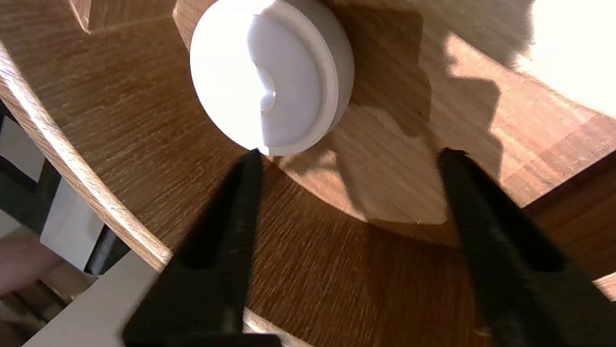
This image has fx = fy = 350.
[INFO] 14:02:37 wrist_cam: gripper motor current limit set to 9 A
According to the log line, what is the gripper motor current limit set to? 9 A
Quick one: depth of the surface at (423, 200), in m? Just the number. 0.221
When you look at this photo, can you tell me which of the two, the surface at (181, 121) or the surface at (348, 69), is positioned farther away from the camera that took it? surface at (181, 121)
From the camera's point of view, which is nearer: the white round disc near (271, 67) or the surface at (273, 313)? white round disc near (271, 67)
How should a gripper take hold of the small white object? Gently, by its opposite sides
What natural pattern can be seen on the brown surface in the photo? Wood grain
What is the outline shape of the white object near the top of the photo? Round
